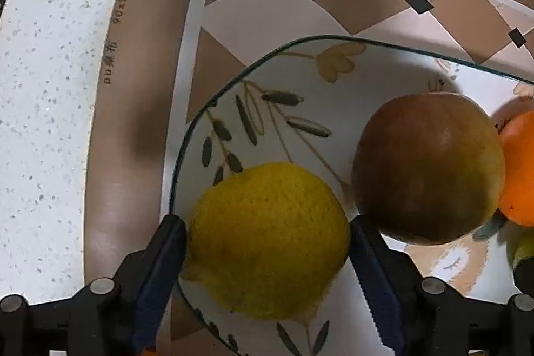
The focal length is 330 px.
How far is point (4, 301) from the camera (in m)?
0.059
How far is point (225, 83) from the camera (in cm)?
15.7
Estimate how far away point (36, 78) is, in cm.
15.2
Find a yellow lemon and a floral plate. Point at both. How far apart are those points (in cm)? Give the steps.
Yellow lemon: at (268, 239), depth ≈ 10.0 cm
Floral plate: at (263, 85), depth ≈ 13.6 cm
Offset in the image plane ≈ 5.3 cm
Depth offset = 13.6 − 10.0 = 3.6 cm
Straight-line distance = √(offset in the image plane² + depth offset²) = √(5.3² + 3.6²) = 6.4 cm
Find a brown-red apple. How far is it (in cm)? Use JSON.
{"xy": [428, 169], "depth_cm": 9.7}
